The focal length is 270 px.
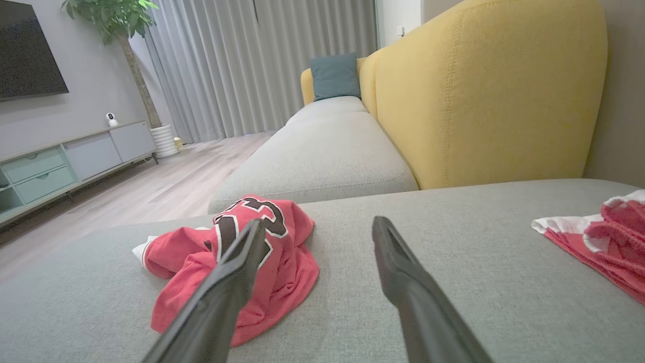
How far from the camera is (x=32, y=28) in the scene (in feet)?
6.886

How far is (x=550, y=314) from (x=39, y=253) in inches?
82.24

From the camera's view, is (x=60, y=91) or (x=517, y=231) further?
(x=60, y=91)

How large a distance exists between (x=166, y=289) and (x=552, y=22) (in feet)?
2.253

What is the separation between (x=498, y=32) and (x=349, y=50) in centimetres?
333.4

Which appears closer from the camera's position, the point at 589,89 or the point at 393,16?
the point at 589,89

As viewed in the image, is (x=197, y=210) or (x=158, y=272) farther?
(x=197, y=210)

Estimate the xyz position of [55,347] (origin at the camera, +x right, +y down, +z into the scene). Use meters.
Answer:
(-0.279, 0.172, 0.243)

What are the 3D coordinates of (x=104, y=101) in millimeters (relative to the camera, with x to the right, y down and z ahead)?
(-2314, -854, 2785)

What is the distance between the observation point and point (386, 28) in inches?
106.90

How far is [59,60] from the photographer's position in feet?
7.738

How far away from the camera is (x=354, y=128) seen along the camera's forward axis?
1.111 meters

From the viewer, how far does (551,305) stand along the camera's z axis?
0.208 m

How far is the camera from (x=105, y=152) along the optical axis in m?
2.358

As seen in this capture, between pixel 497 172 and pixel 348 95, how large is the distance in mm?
2285

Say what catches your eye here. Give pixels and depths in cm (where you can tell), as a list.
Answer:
- potted plant (115, 11): 278.3 cm
- television (12, 48)
- teal pillow (336, 76): 268.4 cm

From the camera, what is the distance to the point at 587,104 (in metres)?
0.496

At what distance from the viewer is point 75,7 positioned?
2.540 metres
